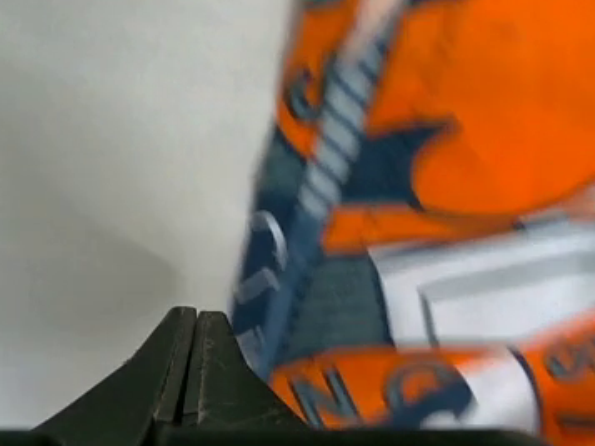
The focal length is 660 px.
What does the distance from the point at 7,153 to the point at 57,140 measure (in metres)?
0.01

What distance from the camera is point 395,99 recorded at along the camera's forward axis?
161 mm

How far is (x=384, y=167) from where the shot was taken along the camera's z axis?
0.559 ft

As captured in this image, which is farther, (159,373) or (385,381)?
(385,381)

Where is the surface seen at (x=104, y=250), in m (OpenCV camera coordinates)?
(-0.048, 0.007, 0.159)

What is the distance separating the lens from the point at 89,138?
14.2 cm

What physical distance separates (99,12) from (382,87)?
0.07 metres

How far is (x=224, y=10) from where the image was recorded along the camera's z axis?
137 millimetres

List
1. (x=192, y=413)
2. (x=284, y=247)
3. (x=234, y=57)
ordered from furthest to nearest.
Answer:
(x=284, y=247) > (x=234, y=57) > (x=192, y=413)

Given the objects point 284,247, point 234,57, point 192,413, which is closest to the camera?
point 192,413

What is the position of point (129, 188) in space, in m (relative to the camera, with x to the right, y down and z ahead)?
(-0.040, -0.008, 0.152)

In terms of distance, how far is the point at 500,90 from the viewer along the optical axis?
164mm

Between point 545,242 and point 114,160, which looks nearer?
point 114,160

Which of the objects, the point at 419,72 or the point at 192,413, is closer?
the point at 192,413

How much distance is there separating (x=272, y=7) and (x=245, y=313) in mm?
86

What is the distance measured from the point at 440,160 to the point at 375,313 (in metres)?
0.05

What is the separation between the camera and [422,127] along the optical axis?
16.6 cm

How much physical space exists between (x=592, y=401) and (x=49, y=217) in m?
0.18

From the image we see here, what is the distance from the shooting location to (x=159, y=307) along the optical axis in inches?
6.84

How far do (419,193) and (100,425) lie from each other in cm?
11.7

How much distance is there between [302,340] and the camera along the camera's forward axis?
0.635ft

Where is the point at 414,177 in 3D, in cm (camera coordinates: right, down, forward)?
(2.9, -1.2, 17.3)

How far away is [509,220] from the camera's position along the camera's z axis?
18.4 centimetres
